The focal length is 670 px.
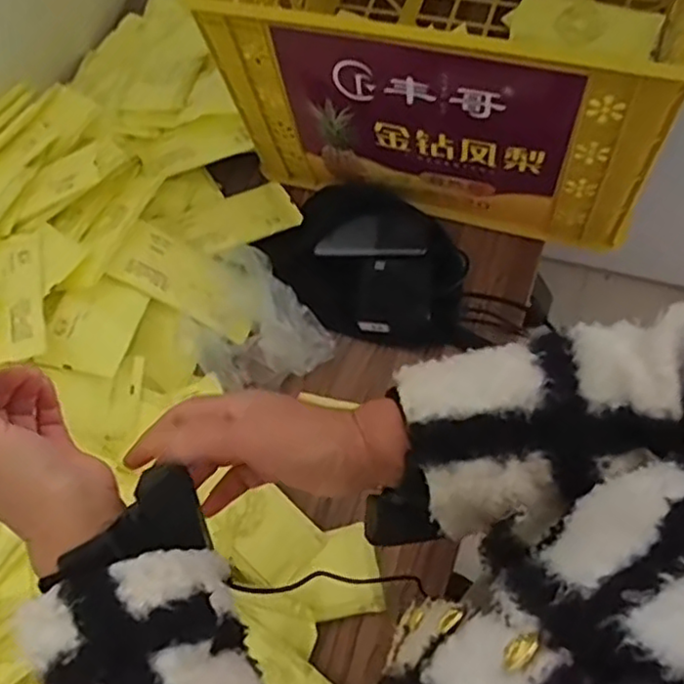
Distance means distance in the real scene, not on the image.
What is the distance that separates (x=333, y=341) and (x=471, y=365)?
37.7 centimetres

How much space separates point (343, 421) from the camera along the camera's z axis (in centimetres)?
39.8

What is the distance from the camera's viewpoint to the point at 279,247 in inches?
31.42

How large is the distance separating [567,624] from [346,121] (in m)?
0.547

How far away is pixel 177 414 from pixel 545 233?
1.727 ft

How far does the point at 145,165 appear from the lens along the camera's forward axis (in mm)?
844

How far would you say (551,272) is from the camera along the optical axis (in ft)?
4.727

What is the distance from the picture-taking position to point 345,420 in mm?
399

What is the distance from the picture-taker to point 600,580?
0.932 ft

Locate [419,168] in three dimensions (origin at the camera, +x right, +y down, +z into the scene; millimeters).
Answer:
(84, -188, 730)

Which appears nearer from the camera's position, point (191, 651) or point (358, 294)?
point (191, 651)

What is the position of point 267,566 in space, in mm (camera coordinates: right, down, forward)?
(-75, 225, 675)

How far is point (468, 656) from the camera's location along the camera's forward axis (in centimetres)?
31.8

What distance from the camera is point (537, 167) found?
2.176ft

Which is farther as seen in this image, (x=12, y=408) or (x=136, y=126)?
(x=136, y=126)

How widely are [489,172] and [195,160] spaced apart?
369 mm

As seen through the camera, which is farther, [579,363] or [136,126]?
[136,126]

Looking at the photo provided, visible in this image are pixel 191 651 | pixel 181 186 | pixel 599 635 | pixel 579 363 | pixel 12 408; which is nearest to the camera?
pixel 599 635

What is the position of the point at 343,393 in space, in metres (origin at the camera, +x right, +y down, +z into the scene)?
(0.002, 0.058, 0.756)

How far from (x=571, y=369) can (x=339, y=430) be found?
137 millimetres

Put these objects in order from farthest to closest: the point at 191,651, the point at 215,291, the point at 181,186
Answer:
the point at 181,186, the point at 215,291, the point at 191,651

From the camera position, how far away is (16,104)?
800mm

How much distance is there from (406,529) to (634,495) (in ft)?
0.524
